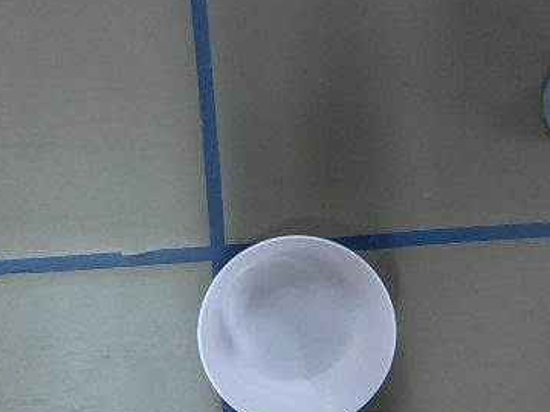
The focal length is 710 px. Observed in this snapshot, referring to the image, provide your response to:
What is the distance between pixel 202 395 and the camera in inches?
18.49

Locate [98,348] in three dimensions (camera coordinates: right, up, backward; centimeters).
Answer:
(-11.7, -9.5, -46.2)

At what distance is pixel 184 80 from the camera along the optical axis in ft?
1.49

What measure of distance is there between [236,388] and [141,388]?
0.07 meters

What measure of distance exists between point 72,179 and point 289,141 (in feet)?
0.47

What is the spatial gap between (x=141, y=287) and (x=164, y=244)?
32 millimetres

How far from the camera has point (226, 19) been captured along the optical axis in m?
0.46

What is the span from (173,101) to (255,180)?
7.4 cm

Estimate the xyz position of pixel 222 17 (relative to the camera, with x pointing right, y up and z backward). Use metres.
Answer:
(-0.034, 0.121, -0.455)

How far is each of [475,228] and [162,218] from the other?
0.21 metres

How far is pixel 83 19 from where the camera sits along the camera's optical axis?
1.470 ft

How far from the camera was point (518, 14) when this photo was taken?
46.9 cm

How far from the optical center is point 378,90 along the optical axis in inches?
18.31

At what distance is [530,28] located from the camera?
47.0 cm

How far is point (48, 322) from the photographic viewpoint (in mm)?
459

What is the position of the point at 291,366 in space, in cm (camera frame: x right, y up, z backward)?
(1.0, -10.7, -46.9)

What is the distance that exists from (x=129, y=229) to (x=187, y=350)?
89mm

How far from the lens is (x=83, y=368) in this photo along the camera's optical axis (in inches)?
18.20
